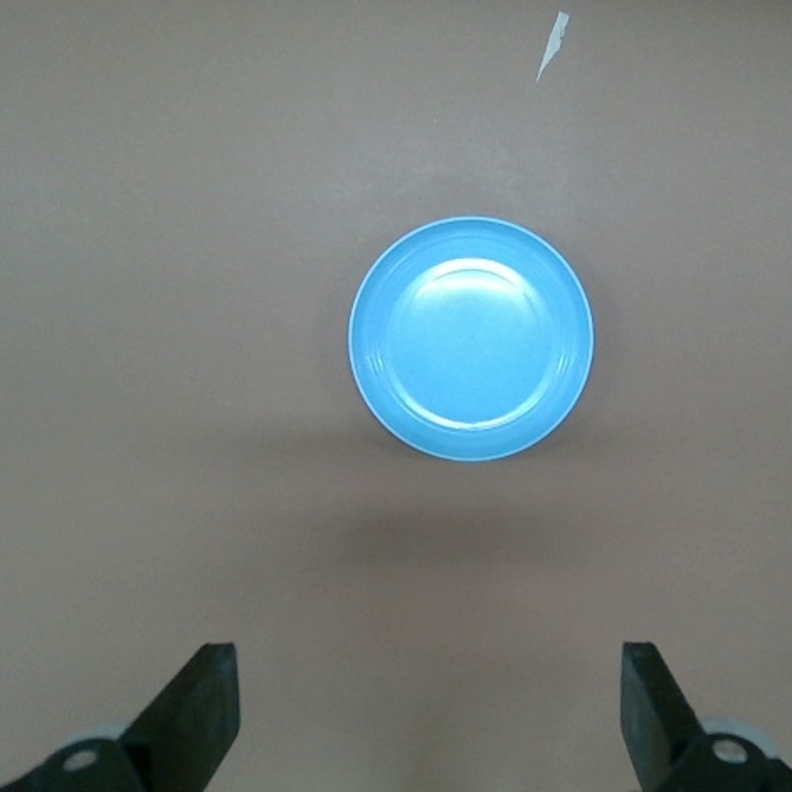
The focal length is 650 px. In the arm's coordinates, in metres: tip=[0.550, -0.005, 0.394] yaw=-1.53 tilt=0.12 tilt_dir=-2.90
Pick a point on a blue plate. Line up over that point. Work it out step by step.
Blue plate: pixel (469, 328)
Going straight down, the gripper lands at: (449, 390)
Gap right in the image: about 0.018 m
Gap up in the image: about 0.052 m
Image right, in the arm's axes = (cos(yaw), sin(yaw)) = (cos(-1.53), sin(-1.53)) = (0.041, -0.999)
Image up, in the arm's axes = (-sin(yaw), cos(yaw)) = (0.999, 0.041)
Move = gap right * image right + gap up * image up = 0.018 * (0.041, -0.999) + 0.052 * (0.999, 0.041) = (0.053, -0.016) m
Goal = tip + move = (0.550, -0.005) + (0.053, -0.016) = (0.603, -0.021) m
Distance to move = sqrt(0.053^2 + (-0.016)^2) = 0.055 m
Lined up already (within 0.02 m)? 0.055 >= 0.02, so no
